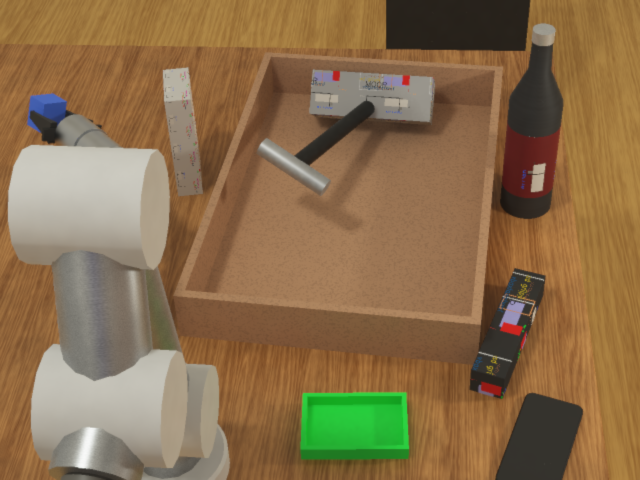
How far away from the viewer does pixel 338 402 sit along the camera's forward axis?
4.709 ft

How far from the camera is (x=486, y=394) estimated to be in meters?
1.445

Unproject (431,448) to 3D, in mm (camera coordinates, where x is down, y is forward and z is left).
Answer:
(253, 1385, -135)

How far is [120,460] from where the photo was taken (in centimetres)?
97.6

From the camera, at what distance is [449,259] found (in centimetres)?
163.6

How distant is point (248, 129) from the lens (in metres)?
1.800

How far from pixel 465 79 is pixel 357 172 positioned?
0.856 feet

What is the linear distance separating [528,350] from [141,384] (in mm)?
673

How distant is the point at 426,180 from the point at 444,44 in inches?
48.61

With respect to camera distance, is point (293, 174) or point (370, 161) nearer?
point (293, 174)

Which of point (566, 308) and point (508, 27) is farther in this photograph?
point (508, 27)

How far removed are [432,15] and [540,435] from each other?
5.562ft

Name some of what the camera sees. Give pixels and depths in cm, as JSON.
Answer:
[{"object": "hammer", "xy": [314, 150], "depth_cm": 164.4}, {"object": "block", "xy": [47, 108], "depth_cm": 169.8}]

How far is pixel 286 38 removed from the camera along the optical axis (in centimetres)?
360.2

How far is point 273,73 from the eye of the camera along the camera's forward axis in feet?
6.390

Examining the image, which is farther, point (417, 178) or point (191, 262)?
point (417, 178)

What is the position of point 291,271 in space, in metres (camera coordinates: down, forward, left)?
(0.045, 1.628, 0.041)

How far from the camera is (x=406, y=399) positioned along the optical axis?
1.420 metres
